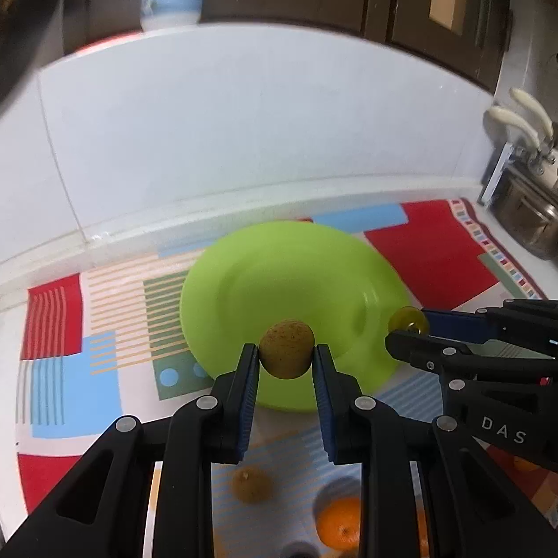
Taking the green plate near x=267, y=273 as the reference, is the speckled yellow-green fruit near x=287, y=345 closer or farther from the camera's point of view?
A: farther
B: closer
B
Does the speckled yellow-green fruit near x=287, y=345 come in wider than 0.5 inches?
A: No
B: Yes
B
